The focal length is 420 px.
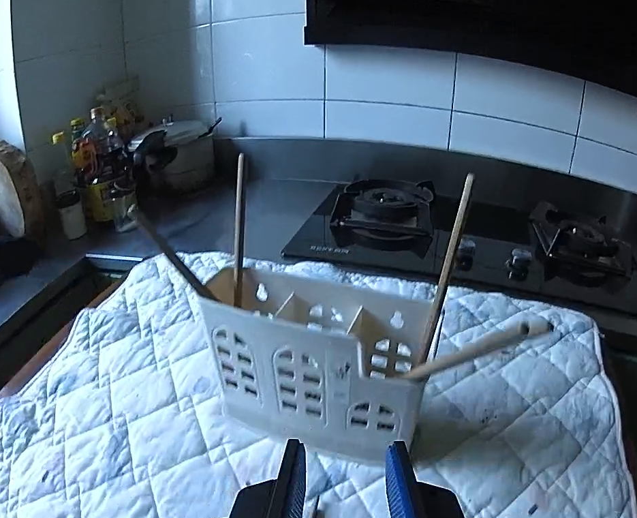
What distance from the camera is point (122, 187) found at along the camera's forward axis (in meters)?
0.890

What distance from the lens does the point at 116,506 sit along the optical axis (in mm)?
299

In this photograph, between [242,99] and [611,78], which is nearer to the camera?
[611,78]

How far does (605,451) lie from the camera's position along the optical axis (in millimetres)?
329

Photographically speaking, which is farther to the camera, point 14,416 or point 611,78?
point 611,78

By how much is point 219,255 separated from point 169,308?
0.509 ft

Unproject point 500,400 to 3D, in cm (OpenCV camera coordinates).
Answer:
(19.9, 14.8, 40.7)

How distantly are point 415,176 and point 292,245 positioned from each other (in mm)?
464

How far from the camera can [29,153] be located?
890mm

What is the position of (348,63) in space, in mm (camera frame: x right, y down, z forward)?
(71, -522, 1025)

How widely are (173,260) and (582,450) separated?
1.408 feet

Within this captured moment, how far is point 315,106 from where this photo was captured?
1.104 meters

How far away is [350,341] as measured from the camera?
28.8 cm

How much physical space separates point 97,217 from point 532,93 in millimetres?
1113

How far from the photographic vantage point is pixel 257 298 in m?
0.386

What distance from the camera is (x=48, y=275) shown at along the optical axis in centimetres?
76.6

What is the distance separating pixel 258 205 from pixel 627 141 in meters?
0.971

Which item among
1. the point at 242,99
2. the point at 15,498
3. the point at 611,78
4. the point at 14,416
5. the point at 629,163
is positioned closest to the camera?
the point at 15,498

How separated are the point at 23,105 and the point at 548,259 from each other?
1.289m

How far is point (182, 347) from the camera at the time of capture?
19.70 inches

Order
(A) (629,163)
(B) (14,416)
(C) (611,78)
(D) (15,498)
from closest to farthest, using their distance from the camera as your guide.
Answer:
(D) (15,498)
(B) (14,416)
(C) (611,78)
(A) (629,163)

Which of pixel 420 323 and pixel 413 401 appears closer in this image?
pixel 413 401

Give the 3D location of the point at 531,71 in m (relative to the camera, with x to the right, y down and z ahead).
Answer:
(0.512, -0.499, 0.885)
